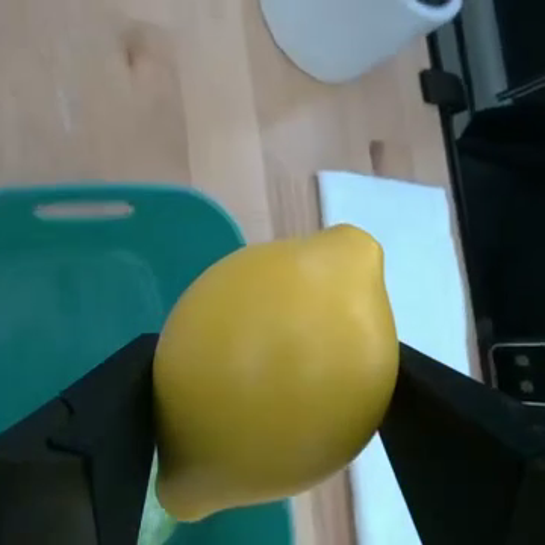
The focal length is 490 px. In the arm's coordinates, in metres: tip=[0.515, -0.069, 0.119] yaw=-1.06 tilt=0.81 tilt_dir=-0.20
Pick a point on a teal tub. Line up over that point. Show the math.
Teal tub: at (65, 264)
Where the gripper would land: (96, 378)
Gap right in the picture ≈ -0.016 m
Gap up in the picture ≈ 0.047 m
Picture right, in the arm's axes = (cos(yaw), sin(yaw)) = (cos(-1.06), sin(-1.06)) = (0.489, -0.872)
Picture up, in the arm's axes = (-sin(yaw), cos(yaw)) = (0.872, 0.489)
Move = gap right × picture right + gap up × picture up = -0.016 × (0.489, -0.872) + 0.047 × (0.872, 0.489) = (0.033, 0.037) m
New position = tip + move = (0.515, -0.069) + (0.033, 0.037) = (0.548, -0.032) m
Distance to move = √(0.033² + 0.037²) = 0.050 m
Lined up already (within 0.02 m)? 0.050 ≥ 0.02, so no
